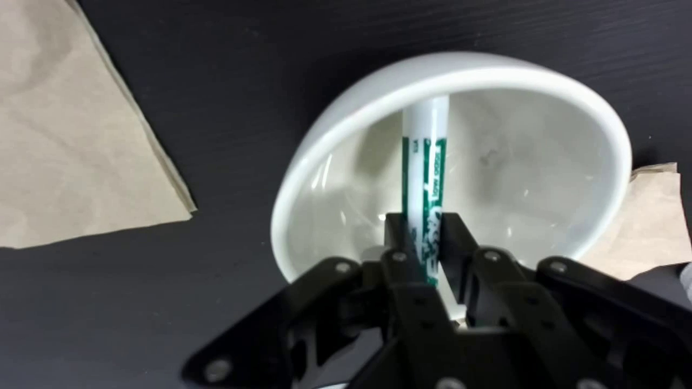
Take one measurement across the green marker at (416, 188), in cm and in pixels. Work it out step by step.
Actual size ≈ 1.5 cm
Edges: (402, 188), (442, 190)
Size in pixels = √((442 − 402)² + (190 − 188)²) = 40 px
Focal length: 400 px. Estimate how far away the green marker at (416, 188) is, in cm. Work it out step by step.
Depth = focal length × actual size ÷ size in pixels = 400 × 1.5 ÷ 40 = 15.0 cm
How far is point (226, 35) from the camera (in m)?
0.15
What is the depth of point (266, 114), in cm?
17.2
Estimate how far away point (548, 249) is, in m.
0.17
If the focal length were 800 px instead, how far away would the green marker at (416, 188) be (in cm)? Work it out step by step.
Depth = focal length × actual size ÷ size in pixels = 800 × 1.5 ÷ 40 = 30.0 cm
